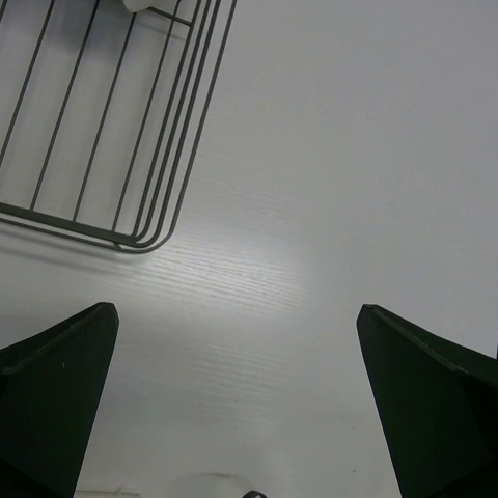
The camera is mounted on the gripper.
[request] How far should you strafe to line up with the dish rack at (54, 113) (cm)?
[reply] 14.4 cm to the left
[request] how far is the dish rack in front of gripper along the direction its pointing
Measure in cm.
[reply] 21.8 cm
